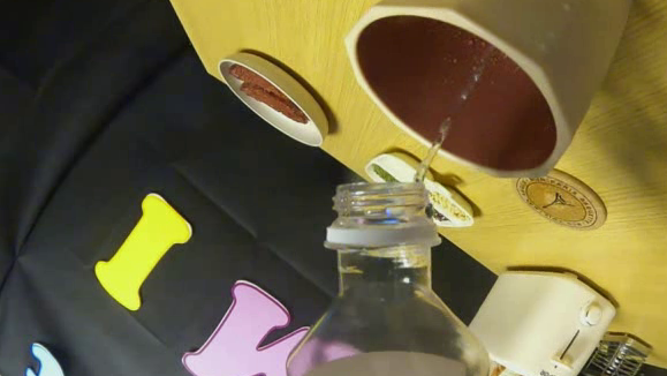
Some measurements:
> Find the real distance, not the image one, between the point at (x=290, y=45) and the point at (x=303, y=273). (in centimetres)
50.9 cm
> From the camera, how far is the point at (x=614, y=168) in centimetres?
23.0 cm
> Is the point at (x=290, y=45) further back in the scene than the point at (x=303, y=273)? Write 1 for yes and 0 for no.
0
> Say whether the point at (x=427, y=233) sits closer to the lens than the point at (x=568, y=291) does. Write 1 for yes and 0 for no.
1
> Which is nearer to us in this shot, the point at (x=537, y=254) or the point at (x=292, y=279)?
the point at (x=537, y=254)
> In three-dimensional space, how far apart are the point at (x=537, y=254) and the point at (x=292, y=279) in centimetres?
48.4 cm
